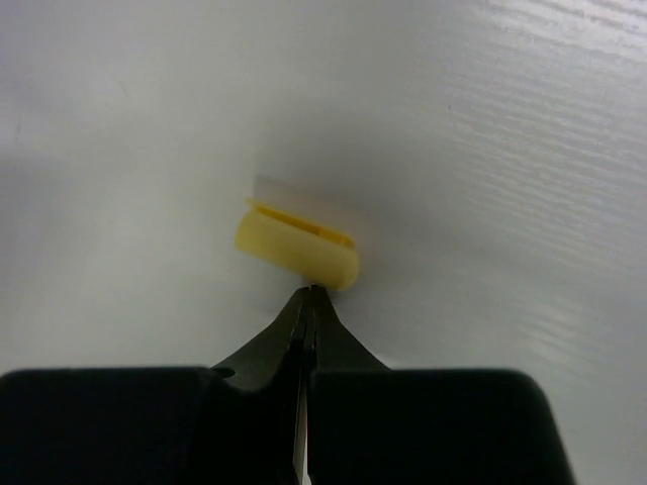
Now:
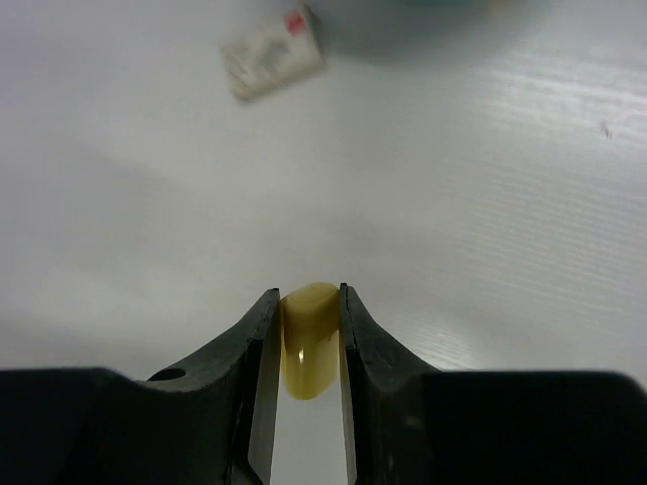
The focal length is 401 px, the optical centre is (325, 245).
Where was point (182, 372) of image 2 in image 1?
on the gripper
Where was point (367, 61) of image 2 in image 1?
out of view
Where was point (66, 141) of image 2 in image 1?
out of view
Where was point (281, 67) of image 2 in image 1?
out of view
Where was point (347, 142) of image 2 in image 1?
out of view
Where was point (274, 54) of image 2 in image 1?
out of view
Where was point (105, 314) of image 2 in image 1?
out of view
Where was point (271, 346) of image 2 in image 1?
on the gripper
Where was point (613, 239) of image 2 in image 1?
out of view
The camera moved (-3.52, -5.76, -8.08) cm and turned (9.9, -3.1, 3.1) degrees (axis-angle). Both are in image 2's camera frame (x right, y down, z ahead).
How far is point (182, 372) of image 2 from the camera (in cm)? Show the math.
Match in image 1: it moves with the camera, so can't triangulate
Depth ~ 7.4 cm
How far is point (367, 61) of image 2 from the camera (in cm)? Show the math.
Match in image 1: out of view, so can't triangulate
Depth ~ 19.9 cm
